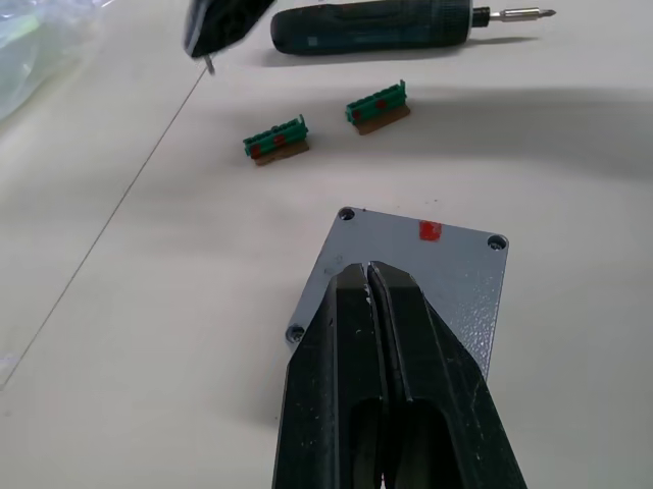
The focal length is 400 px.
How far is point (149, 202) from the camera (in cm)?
27.7
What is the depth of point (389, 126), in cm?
29.0
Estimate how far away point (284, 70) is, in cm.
34.3
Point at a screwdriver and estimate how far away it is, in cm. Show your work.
Pixel: (384, 24)
Edges: (271, 32), (554, 14)
Size in pixels = sqrt((554 - 271)^2 + (32 - 14)^2) = 284 px
Actual size: about 23.8 cm
Distance from the camera = focal length * actual size / size in pixels = 400 * 23.8 / 284 = 33.5 cm
